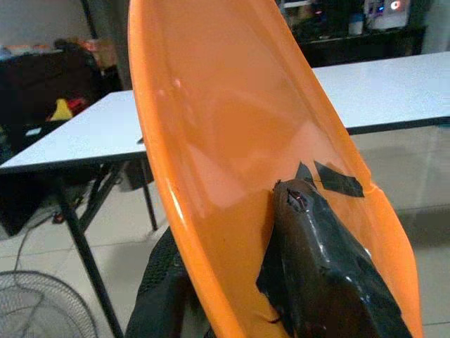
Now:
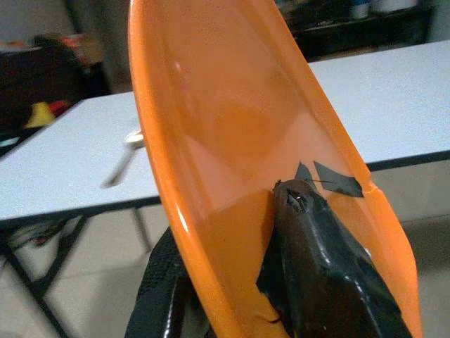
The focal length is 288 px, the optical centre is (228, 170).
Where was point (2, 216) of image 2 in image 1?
[61, 160]
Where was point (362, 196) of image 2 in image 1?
on the gripper
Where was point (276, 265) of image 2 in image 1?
on the gripper
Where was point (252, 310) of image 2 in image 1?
on the gripper
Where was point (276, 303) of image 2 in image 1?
on the gripper
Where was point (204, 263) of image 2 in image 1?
on the gripper
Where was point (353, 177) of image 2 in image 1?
on the gripper
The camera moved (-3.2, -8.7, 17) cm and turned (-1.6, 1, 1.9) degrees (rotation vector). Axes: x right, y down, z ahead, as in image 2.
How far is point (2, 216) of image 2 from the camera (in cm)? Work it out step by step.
Match in image 1: (61, 160)
Lens distortion: small
With the camera's turn undone = (61, 160) rotated by (1.6, -1, -1.9) degrees = (54, 157)
Parallax in y = 157 − 216 = -59 px
Pixels from centre = 157 − 170 = -13 px
Depth = (focal length × move down − pixels from centre × move ahead) / parallax = (288 × (-8.7) − (-13) × 17) / (-59) = (-2505.6 − (-221)) / (-59) = -2284.6 / (-59) = 38.7 cm
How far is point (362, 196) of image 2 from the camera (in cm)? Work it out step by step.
Match in image 1: it moves with the camera, so can't triangulate
Depth by eye ≈ 18.5 cm
